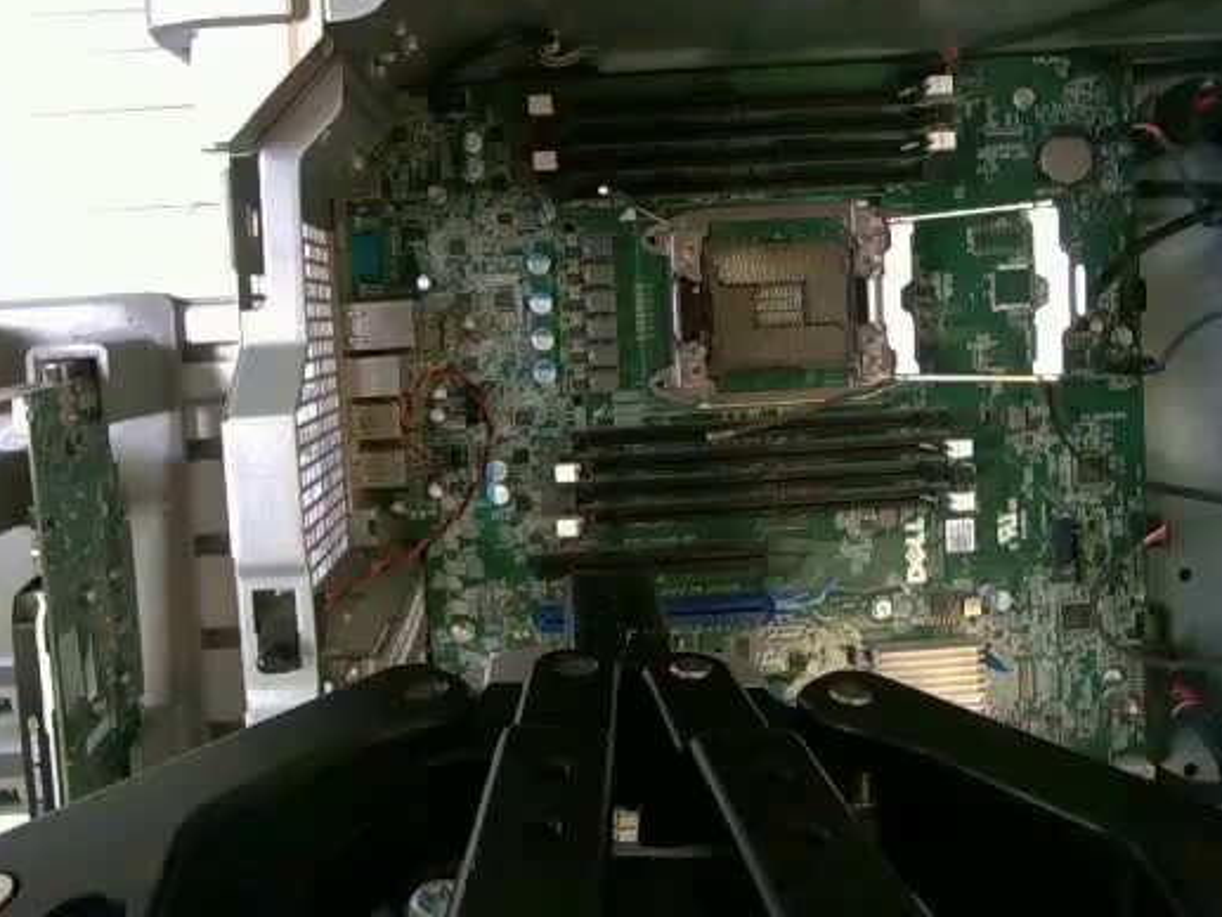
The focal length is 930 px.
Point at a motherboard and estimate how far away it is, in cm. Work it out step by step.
Location: (733, 336)
Endpoints: (730, 72), (752, 662)
Span in the image = sqrt((752 - 730)^2 + (662 - 72)^2) = 590 px
True span ≈ 22.8 cm
Depth = focal length * true span / span in the image = 930 * 22.8 / 590 = 35.9 cm
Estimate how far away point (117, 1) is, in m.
0.372
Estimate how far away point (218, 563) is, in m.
0.382
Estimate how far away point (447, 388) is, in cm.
35.4
